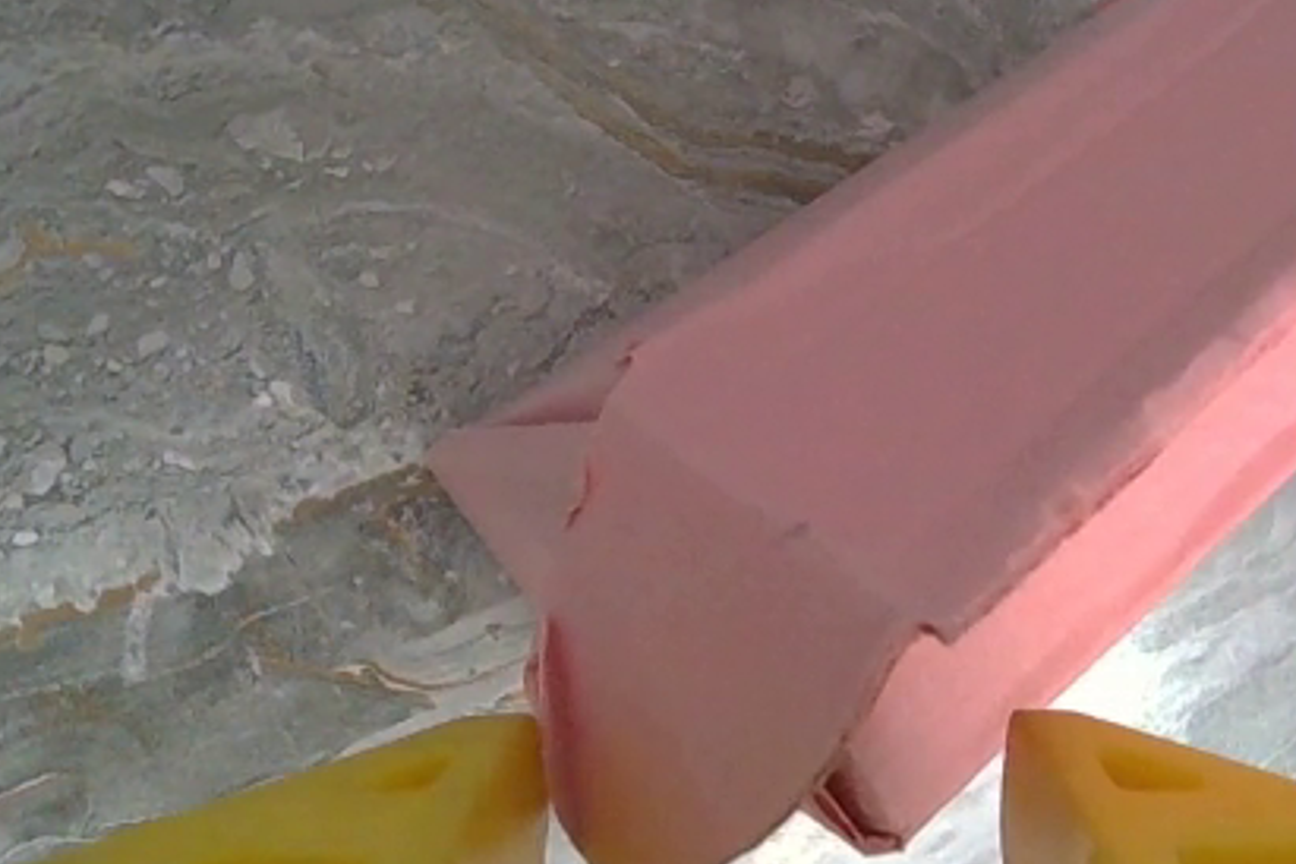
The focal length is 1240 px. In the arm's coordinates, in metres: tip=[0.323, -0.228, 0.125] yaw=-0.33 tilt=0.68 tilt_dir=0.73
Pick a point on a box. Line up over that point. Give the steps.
Box: at (1089, 351)
Spot straight below the gripper: (770, 785)
Offset right in the image ≈ 0.021 m
Offset up in the image ≈ 0.032 m
Image right, in the arm's axes = (cos(yaw), sin(yaw)) = (cos(-0.33), sin(-0.33)) = (0.946, -0.324)
Image up, in the arm's axes = (-sin(yaw), cos(yaw)) = (0.324, 0.946)
Move = offset right × image right + offset up × image up = 0.021 × (0.946, -0.324) + 0.032 × (0.324, 0.946) = (0.030, 0.023) m
New position = tip + move = (0.323, -0.228) + (0.030, 0.023) = (0.353, -0.205) m
Distance to move = √(0.030² + 0.023²) = 0.038 m
Lined up before moving (within 0.02 m)? 0.038 ≥ 0.02, so no
